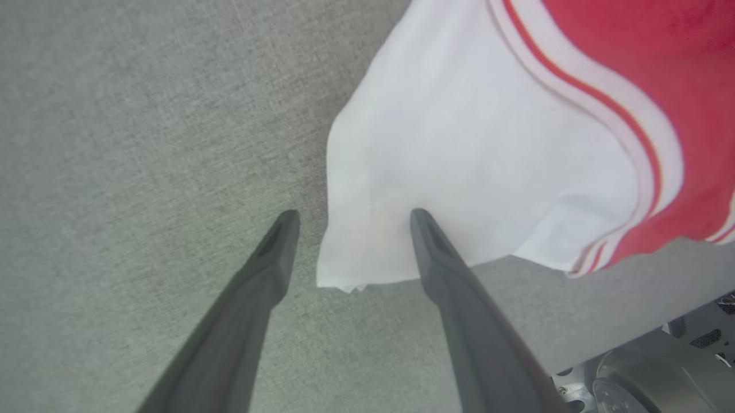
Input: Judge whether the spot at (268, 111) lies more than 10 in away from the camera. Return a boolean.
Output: false
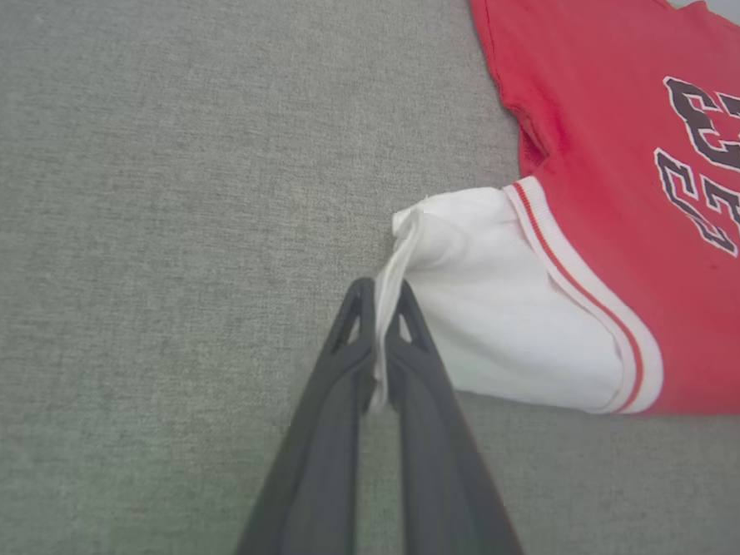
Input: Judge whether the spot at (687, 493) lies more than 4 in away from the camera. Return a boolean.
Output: true
